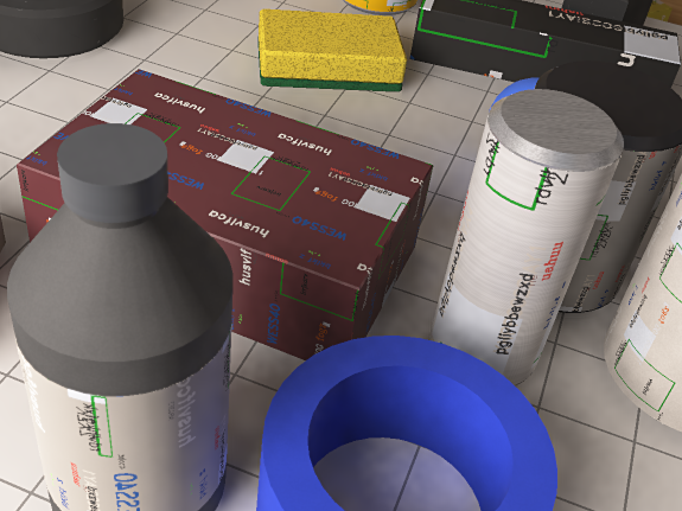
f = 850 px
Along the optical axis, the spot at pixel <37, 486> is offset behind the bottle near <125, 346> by 91mm.
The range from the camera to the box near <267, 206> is 392mm.
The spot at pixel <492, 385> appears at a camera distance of 339mm.
